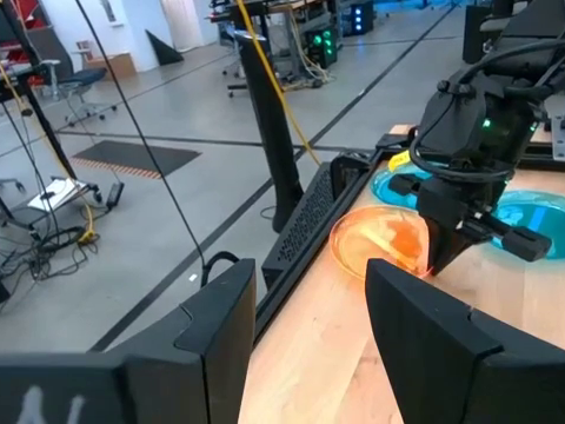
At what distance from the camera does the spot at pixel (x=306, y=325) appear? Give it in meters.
0.446 meters
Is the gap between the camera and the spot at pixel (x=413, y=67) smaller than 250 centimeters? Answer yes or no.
No
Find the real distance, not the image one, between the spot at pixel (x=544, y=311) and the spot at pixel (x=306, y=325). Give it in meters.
0.257 meters
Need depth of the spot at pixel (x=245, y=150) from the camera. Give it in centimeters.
322.5 centimeters
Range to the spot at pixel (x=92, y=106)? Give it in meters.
5.043 meters
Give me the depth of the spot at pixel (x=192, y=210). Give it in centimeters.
251.5 centimeters
